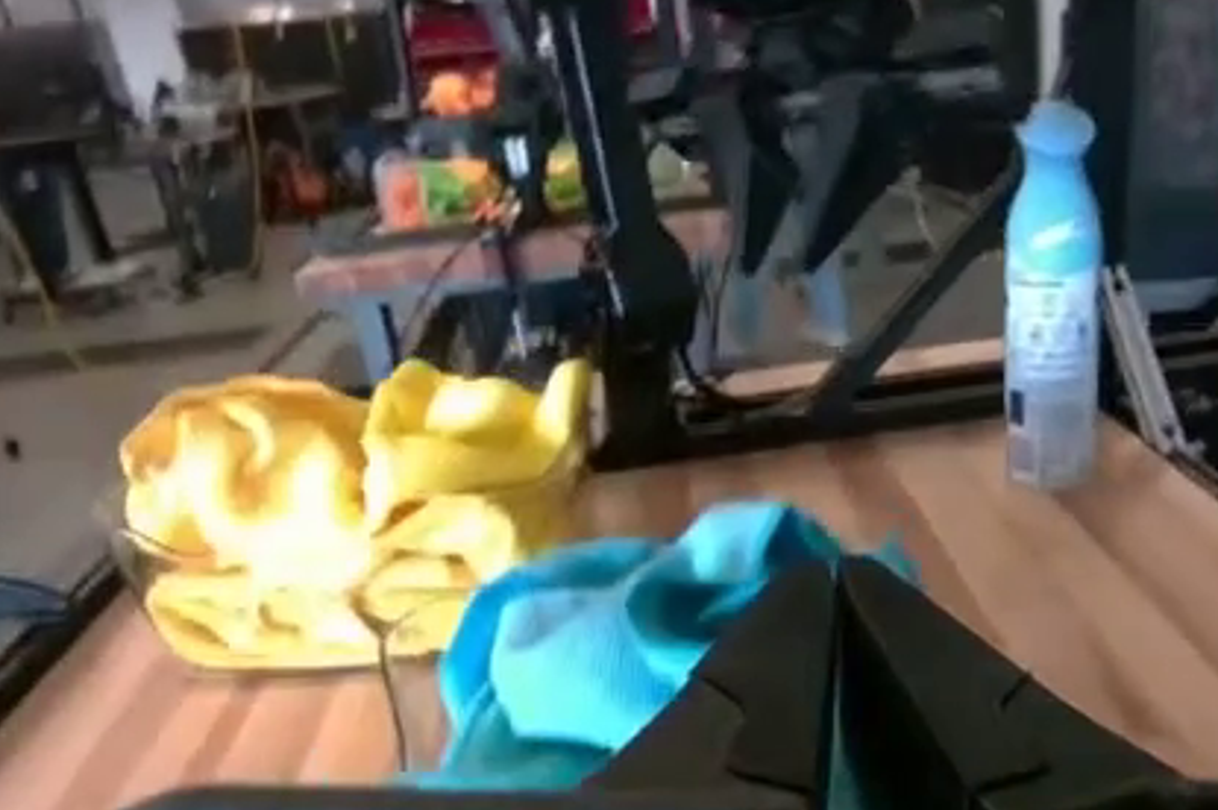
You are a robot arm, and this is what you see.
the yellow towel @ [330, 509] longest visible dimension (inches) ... 9
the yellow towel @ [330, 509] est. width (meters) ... 0.14
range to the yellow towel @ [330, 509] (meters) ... 0.50
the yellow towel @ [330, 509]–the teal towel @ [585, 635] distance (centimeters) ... 26
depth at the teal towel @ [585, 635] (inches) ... 12
